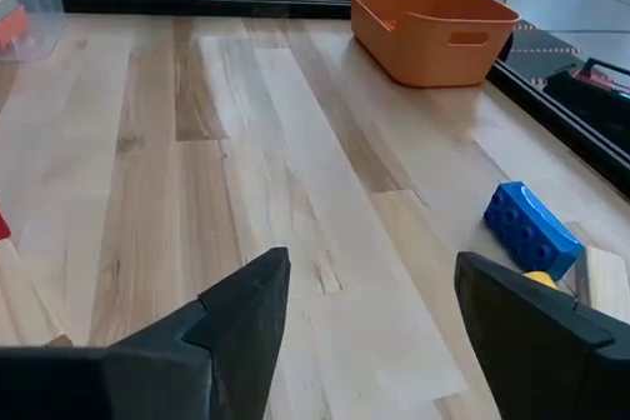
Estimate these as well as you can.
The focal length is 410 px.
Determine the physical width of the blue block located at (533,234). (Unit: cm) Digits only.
3.7
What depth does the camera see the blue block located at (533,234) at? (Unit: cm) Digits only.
26.0
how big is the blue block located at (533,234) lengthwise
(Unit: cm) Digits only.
6.5
